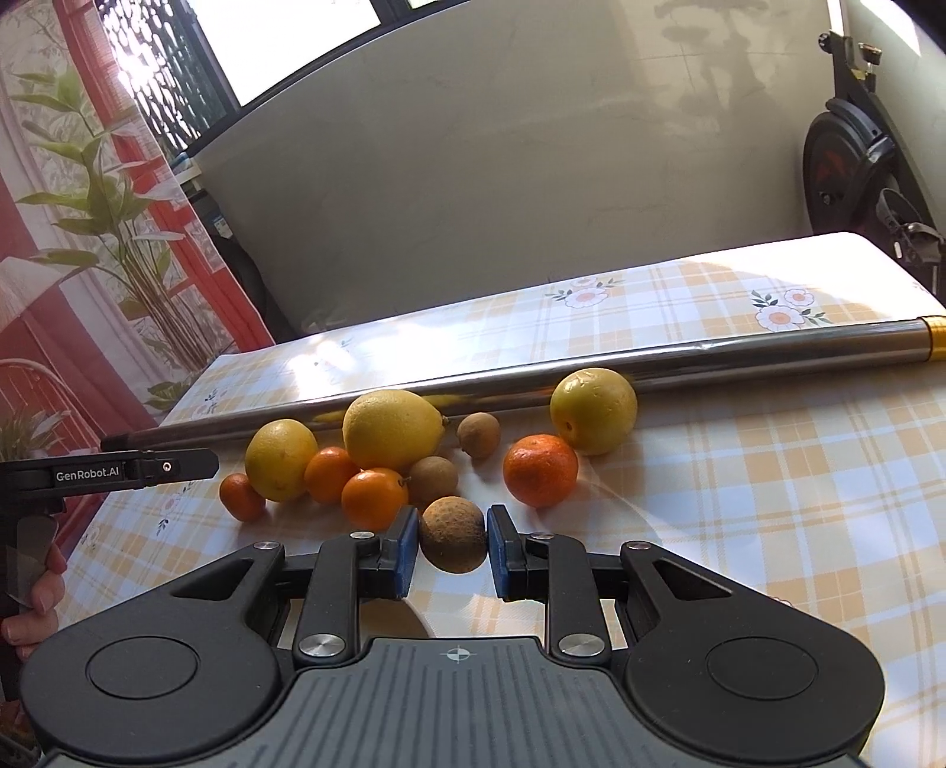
[request] Where in the image do you see a big pointed yellow lemon-like fruit, and how far from the camera (in centimeters)?
[reply] (392, 429), 25.7 cm
[request] Give the pixel coordinates of a bright orange mandarin.
[reply] (540, 470)
